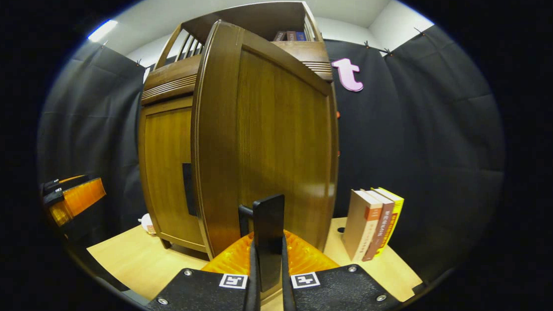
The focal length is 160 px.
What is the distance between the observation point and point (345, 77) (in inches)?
33.99

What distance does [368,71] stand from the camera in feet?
2.790

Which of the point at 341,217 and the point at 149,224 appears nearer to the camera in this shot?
the point at 149,224

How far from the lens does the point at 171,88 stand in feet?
1.165

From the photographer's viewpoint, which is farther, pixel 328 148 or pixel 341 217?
pixel 341 217

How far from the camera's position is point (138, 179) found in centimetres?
88.1

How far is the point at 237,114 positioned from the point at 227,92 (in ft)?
0.091

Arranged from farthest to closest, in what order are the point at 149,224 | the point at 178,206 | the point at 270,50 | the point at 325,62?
the point at 149,224, the point at 178,206, the point at 325,62, the point at 270,50

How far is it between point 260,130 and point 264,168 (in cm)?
5.2

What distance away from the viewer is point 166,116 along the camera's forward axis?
37.3cm

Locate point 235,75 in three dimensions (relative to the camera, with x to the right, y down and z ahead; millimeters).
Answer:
(-42, -96, 142)

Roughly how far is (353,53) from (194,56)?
111.6 cm

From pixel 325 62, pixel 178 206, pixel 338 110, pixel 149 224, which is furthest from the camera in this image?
pixel 338 110

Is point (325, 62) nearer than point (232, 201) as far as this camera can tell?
No

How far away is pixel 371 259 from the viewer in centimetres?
39.4

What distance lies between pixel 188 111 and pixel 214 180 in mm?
337

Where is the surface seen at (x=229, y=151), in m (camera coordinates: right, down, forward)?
(-0.044, -0.005, 0.145)

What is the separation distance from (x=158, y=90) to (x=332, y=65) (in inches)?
40.14

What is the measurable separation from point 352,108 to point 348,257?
912 millimetres

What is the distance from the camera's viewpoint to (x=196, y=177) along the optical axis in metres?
0.119

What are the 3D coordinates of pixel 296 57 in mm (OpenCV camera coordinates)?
(53, -282, 326)

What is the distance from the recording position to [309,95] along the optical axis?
27.0 centimetres

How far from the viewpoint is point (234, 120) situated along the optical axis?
14.7 centimetres
